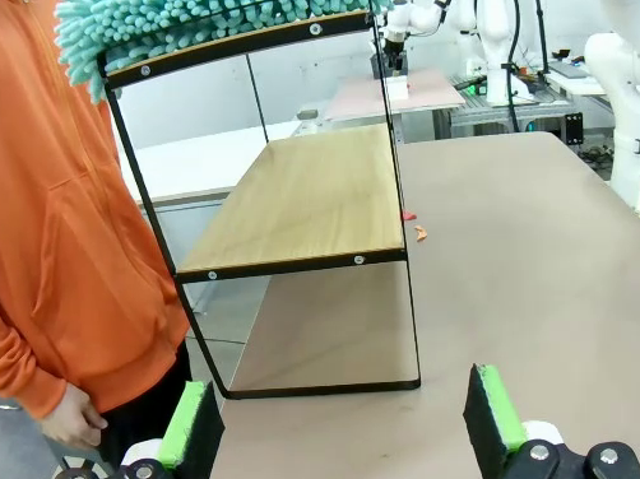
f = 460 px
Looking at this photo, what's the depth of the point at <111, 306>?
0.553 m

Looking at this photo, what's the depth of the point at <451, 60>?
3.101 m

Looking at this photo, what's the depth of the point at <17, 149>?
0.448 m

